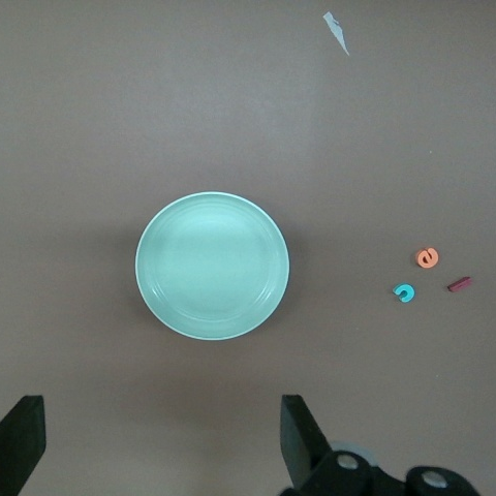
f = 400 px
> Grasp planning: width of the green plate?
20 cm.
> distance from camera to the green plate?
54 cm.
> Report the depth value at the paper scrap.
47 cm.
